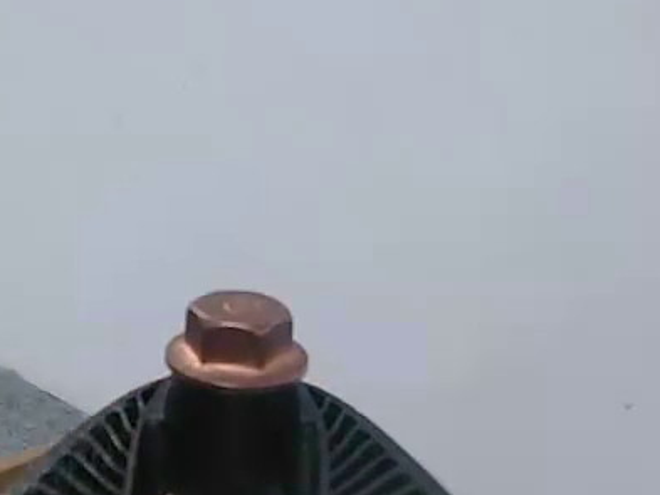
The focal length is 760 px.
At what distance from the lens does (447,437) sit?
1.252 ft

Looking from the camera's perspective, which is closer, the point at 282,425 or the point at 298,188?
the point at 282,425

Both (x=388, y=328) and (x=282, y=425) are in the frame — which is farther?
(x=388, y=328)

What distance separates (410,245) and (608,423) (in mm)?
127

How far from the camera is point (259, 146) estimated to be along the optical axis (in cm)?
37.1

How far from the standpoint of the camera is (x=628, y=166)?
0.356m

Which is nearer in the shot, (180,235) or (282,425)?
(282,425)

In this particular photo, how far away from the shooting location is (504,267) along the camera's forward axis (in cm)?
36.9

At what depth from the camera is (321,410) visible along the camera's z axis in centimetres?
11.3

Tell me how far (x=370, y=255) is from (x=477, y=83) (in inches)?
3.78

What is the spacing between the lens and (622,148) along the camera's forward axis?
1.164 ft

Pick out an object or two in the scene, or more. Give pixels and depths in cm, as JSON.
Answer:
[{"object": "sleeved bolt", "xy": [229, 484], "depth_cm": 11.3}]

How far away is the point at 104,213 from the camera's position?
14.98 inches

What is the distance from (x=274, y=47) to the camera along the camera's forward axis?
366 mm

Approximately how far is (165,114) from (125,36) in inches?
1.72

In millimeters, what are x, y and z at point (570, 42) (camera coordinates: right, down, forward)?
(108, -93, 351)

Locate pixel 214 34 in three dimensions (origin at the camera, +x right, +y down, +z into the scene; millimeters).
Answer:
(-57, -105, 368)

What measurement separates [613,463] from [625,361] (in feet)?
0.168
